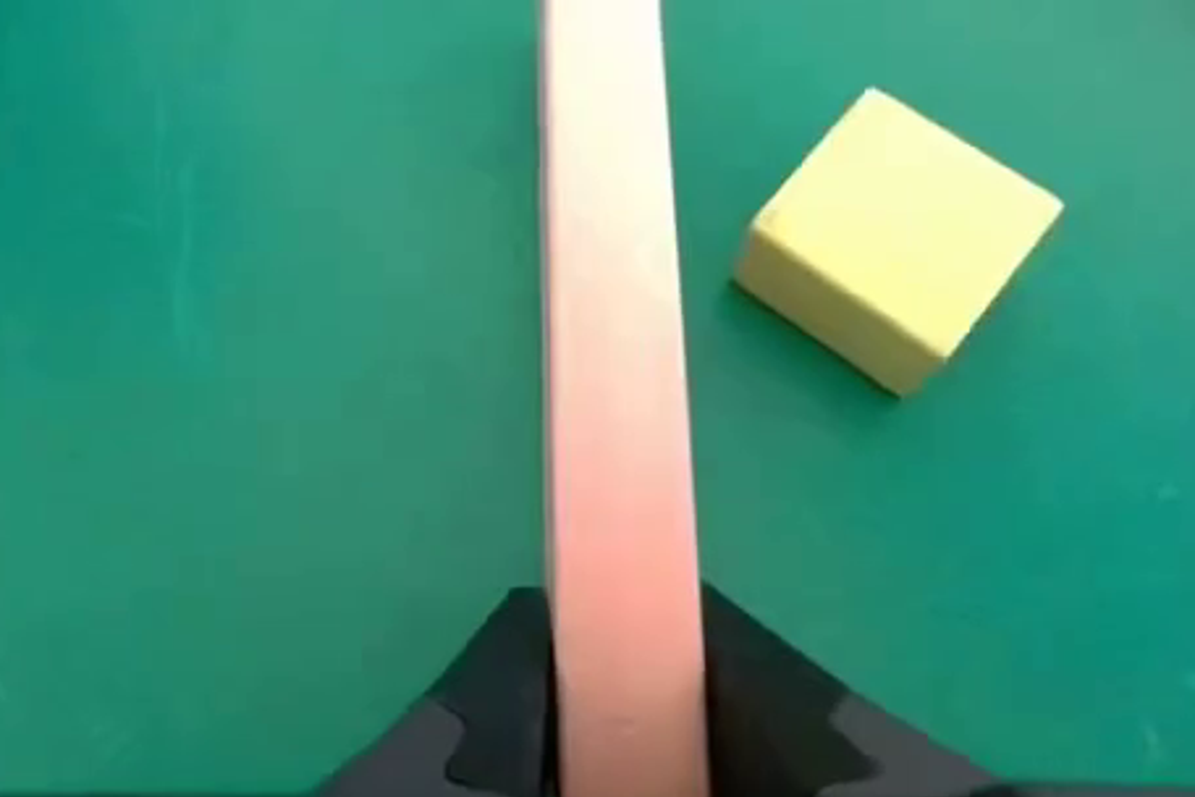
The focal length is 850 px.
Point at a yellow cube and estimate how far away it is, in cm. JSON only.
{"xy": [894, 234], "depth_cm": 10.6}
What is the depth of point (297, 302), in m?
0.116
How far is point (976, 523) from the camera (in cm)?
10.6
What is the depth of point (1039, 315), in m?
0.114
